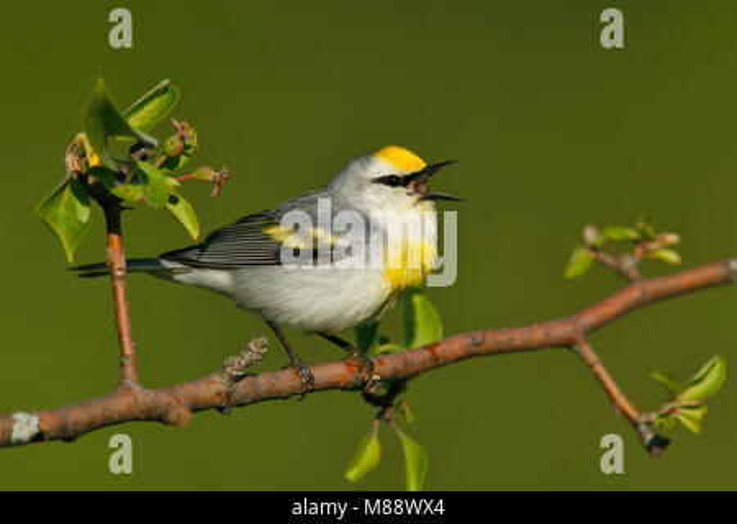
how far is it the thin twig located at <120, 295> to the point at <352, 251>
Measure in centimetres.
Roughly 13.2 cm.

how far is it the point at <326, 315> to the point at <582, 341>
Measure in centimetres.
Roughly 10.9 cm.

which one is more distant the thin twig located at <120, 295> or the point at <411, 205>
The point at <411, 205>, I'd say.

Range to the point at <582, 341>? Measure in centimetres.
It's about 31.2 cm away.

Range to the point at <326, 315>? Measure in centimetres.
About 39.0 cm from the camera.

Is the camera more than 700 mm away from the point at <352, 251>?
No.

